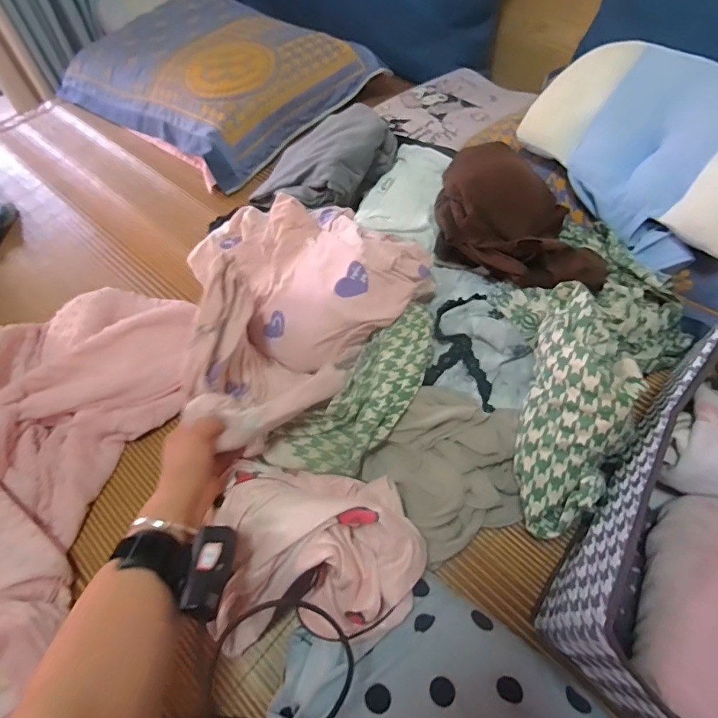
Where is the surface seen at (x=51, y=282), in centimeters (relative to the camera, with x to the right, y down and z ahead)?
(-53.6, -13.3, 79.7)

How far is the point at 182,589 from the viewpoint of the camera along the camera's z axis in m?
0.371

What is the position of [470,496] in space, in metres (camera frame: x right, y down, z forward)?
(0.127, 0.157, 0.523)

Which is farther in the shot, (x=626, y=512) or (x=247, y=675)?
(x=247, y=675)

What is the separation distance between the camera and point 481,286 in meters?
0.639

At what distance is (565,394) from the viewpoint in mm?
461

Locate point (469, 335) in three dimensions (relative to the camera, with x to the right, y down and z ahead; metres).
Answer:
(0.145, -0.031, 0.599)

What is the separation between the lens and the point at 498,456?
0.541 metres

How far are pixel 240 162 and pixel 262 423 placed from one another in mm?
612

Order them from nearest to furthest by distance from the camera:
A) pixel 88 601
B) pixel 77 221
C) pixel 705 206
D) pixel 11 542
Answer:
pixel 88 601 → pixel 11 542 → pixel 705 206 → pixel 77 221

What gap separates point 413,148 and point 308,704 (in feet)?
2.468

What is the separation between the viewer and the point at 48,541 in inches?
20.05

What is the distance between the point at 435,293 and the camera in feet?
2.140

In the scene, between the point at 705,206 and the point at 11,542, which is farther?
the point at 705,206

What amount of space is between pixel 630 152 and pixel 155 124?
910mm

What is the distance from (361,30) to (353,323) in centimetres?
95.2

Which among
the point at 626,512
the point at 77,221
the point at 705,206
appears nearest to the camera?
the point at 626,512

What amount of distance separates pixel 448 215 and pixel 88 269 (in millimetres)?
629

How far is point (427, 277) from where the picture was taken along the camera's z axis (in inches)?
23.42

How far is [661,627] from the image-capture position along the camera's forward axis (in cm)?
34.3

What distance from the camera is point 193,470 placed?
44.1 cm

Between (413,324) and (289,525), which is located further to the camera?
(413,324)

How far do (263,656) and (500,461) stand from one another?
334mm
